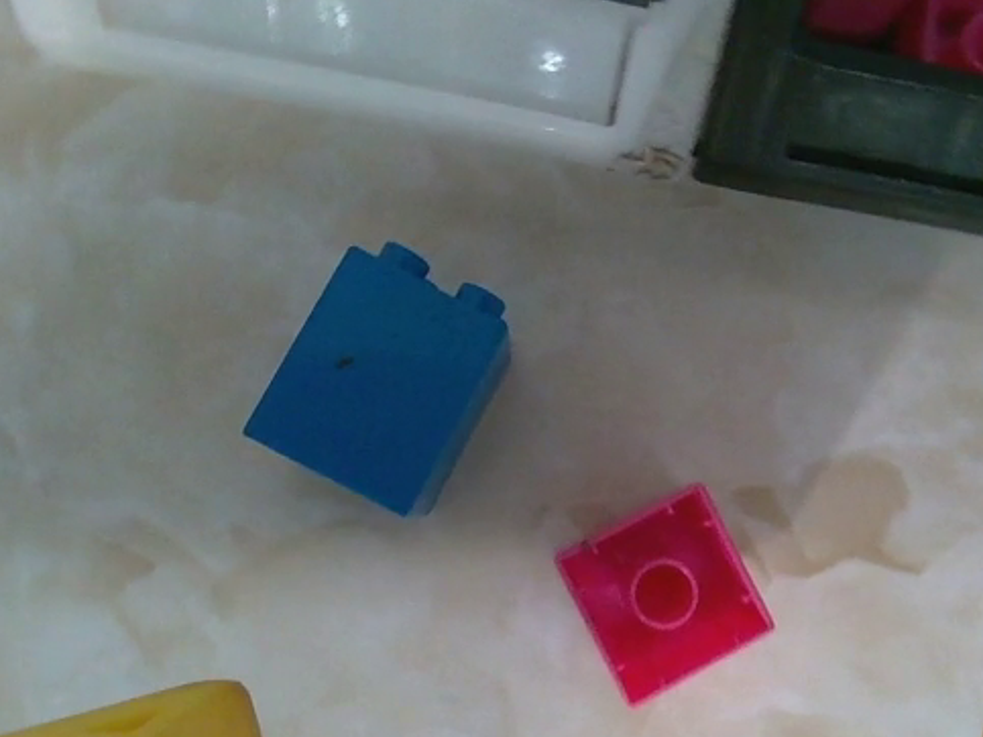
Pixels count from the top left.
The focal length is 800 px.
Q: In this wrist-camera shot, is the pink lego seen at (660, 587) to the right or the left of the blue lego seen at (385, 383)?
A: right
Q: Considering only width, is the pink lego seen at (660, 587) narrow enough to pass between fingers opened to 0.062m? (yes/no)
A: Yes
Q: In screen terms, is the blue lego seen at (385, 383) up or down from the pink lego seen at (660, 587)?
A: up
